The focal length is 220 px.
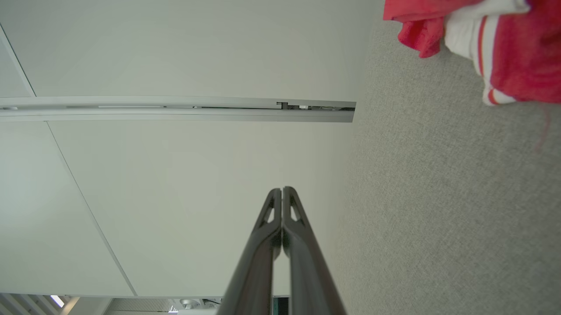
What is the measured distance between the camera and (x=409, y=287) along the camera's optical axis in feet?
0.681

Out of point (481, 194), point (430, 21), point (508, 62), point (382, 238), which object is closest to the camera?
point (508, 62)

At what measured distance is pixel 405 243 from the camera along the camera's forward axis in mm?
217

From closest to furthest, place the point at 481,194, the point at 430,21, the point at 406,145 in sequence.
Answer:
1. the point at 481,194
2. the point at 430,21
3. the point at 406,145

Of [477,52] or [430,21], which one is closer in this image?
[477,52]

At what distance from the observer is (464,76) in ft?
0.503

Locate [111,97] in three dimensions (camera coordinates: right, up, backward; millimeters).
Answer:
(-475, 167, -602)

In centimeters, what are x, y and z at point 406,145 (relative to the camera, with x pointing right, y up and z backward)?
(13.1, 1.1, -22.1)

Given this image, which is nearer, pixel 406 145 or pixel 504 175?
pixel 504 175

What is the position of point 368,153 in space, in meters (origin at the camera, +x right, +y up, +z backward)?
(0.131, 0.004, -0.318)

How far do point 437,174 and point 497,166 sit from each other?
0.049 m

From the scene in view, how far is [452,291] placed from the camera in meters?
0.157

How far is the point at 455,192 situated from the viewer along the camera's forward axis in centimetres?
15.9

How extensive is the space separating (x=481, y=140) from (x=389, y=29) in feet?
0.673

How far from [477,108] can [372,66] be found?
20.6cm

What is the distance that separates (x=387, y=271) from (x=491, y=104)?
20.7 cm

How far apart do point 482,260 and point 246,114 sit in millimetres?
579

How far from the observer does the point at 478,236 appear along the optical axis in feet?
0.456

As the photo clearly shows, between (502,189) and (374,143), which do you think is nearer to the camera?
(502,189)

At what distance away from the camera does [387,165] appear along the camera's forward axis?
260 mm

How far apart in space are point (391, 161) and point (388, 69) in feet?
0.381

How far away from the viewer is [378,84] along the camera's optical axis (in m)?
0.298

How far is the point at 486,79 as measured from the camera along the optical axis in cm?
13.3
